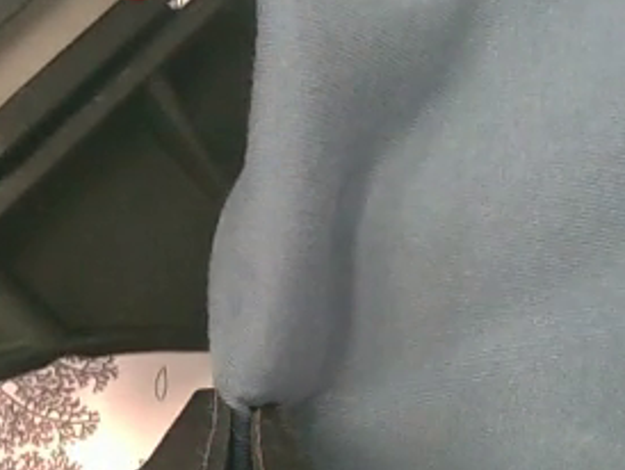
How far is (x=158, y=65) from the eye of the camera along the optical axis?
12.4 centimetres

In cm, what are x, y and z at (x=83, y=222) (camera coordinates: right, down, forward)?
(-3.4, -0.2, 13.0)

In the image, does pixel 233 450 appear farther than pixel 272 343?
No

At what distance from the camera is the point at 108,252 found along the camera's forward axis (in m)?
0.132

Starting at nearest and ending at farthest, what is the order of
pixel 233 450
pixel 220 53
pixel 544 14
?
1. pixel 233 450
2. pixel 220 53
3. pixel 544 14

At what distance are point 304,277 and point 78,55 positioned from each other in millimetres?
54

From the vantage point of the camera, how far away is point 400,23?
0.159 metres

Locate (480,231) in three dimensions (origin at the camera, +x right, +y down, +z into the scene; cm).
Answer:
(2.9, 0.0, 16.1)

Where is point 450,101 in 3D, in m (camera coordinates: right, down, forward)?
(0.024, -0.024, 0.164)

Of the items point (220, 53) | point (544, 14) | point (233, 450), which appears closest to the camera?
point (233, 450)

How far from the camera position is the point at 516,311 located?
0.162 meters

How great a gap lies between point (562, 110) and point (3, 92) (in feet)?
0.321

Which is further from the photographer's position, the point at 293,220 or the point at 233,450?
the point at 293,220

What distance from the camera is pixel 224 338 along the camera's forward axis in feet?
0.471

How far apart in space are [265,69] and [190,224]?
2.8 centimetres

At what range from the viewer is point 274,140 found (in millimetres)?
147

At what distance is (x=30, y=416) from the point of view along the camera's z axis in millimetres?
204

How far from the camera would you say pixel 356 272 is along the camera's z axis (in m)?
0.158

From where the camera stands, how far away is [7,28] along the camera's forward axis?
0.112 meters

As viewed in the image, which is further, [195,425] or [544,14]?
[544,14]

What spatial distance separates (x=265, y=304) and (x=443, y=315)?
0.035 meters
